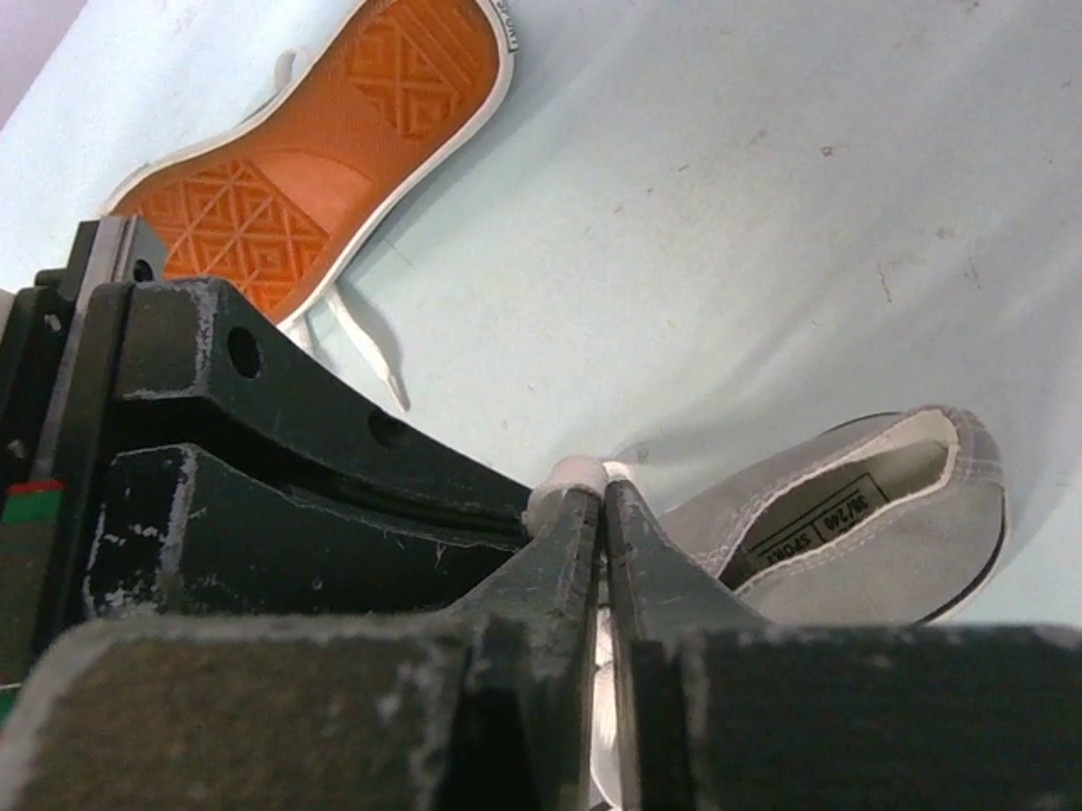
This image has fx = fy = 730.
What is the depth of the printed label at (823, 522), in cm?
17.9
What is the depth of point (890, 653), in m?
0.033
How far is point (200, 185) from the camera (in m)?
0.320
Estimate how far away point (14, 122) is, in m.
0.526
